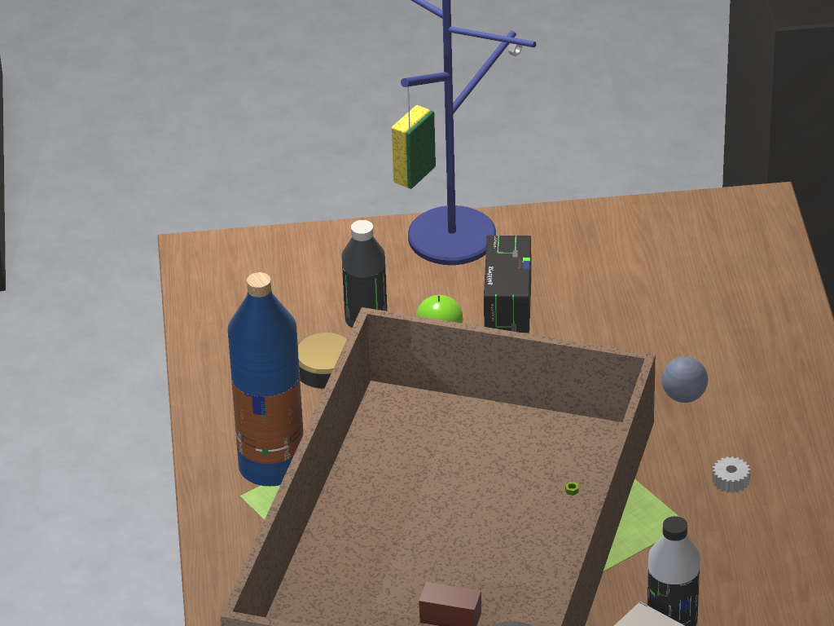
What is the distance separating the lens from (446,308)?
4.59 metres

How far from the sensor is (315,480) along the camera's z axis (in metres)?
4.35

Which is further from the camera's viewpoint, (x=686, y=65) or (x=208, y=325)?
(x=686, y=65)

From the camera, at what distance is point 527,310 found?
458.0cm

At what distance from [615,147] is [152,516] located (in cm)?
128.9

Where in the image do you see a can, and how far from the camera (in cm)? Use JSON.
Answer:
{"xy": [318, 358], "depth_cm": 454.7}

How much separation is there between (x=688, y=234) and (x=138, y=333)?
1.50 metres

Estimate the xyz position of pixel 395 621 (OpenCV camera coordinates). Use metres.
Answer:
(-0.027, 0.384, 4.203)

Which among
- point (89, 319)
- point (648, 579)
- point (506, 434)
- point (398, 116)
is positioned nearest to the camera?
point (648, 579)

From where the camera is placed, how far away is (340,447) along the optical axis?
4.45 meters

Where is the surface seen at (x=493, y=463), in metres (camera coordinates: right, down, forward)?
(0.100, 0.197, 4.424)

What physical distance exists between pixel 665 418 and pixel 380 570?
47.1 centimetres

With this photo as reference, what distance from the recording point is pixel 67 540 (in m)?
5.59

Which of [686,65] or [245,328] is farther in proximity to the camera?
[686,65]

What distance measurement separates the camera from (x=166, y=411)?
583.2 centimetres

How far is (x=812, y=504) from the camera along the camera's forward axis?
4.35 metres

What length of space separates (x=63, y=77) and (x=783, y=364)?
2.42m

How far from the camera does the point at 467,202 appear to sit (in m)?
6.26
